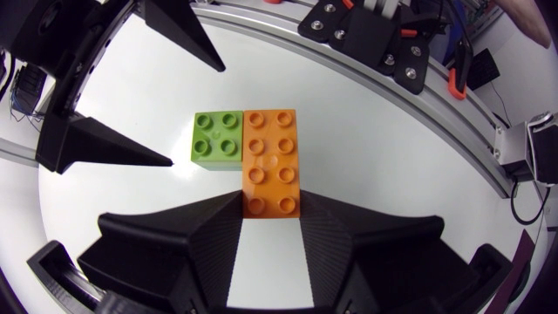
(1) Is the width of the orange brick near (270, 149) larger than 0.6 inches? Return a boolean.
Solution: true
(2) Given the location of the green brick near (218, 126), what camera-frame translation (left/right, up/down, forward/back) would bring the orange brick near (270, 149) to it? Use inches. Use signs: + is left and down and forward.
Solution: [1.3, -0.6, 0.2]
